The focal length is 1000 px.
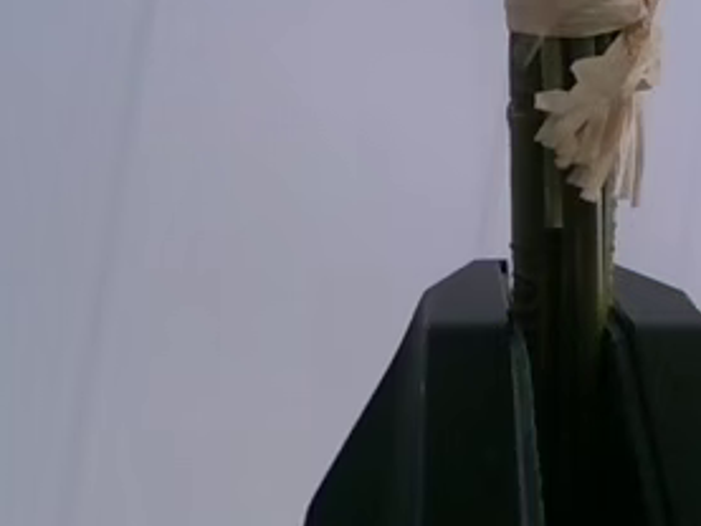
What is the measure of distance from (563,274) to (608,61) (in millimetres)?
16

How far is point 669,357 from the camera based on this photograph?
0.231ft

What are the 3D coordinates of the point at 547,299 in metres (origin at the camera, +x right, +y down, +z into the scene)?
(0.015, 0.003, 0.076)

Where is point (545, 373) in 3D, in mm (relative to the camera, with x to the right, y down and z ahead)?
(15, 8, 77)

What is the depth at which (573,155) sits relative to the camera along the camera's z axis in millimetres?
74

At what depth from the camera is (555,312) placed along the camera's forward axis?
0.250 feet

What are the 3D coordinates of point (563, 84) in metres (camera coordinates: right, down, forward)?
(0.016, -0.013, 0.074)

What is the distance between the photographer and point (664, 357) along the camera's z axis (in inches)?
2.78

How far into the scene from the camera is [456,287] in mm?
82

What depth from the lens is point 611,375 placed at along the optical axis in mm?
73

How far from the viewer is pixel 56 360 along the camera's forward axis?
2.275ft

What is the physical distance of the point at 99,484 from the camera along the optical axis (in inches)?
28.61

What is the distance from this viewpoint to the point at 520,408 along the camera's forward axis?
0.219ft

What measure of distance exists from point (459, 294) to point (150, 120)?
648 mm
